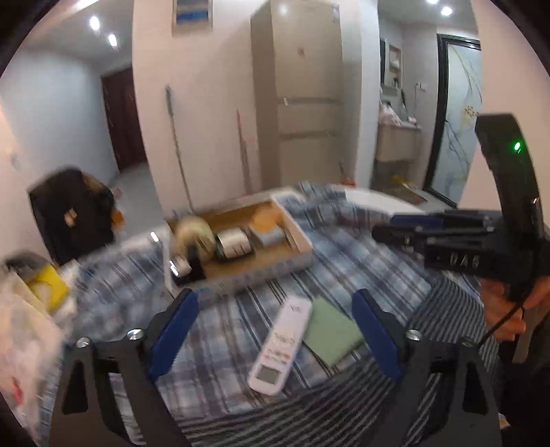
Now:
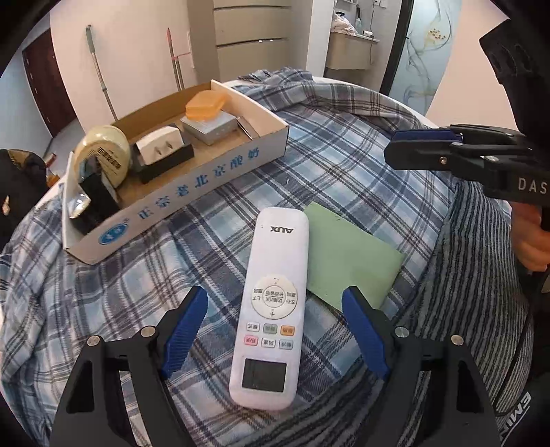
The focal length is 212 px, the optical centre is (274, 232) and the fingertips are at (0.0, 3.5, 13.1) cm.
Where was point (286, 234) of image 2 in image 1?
[298, 311]
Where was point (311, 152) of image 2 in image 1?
[329, 263]
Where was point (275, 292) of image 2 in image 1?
[284, 337]
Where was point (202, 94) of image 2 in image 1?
[265, 212]
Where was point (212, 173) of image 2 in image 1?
[264, 270]
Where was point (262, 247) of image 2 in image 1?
[283, 315]
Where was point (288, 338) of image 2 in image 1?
[286, 360]
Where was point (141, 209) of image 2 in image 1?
[220, 282]
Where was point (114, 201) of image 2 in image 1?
[203, 273]
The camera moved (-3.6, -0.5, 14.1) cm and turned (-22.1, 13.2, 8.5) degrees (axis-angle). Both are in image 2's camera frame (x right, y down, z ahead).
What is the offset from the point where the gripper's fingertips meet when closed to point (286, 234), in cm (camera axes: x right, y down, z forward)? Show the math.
In image 1: (298, 311)
Lens distortion: too large to triangulate
Depth by eye ≈ 15.2 cm
Right of the camera = (x - centre x) × depth / focal length = (286 - 274) × 15.2 / 212 = 0.9 cm
Down from the camera = (y - centre y) × depth / focal length = (234 - 232) × 15.2 / 212 = 0.1 cm
Offset = (right, down, depth) - fingertips = (0.9, 0.1, 15.2) - (0.0, 3.5, 13.1) = (0.9, -3.4, 2.1) cm
Between the fingers? no
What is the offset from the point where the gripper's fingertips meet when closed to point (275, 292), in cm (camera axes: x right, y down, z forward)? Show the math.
In image 1: (284, 337)
Lens distortion: too large to triangulate
Depth by eye ≈ 13.0 cm
Right of the camera = (x - centre x) × depth / focal length = (275 - 274) × 13.0 / 212 = 0.1 cm
Down from the camera = (y - centre y) × depth / focal length = (292 - 232) × 13.0 / 212 = 3.7 cm
Offset = (right, down, depth) - fingertips = (0.1, 3.7, 13.0) - (0.0, 3.5, 13.1) = (0.1, 0.2, -0.1) cm
Between the fingers? yes
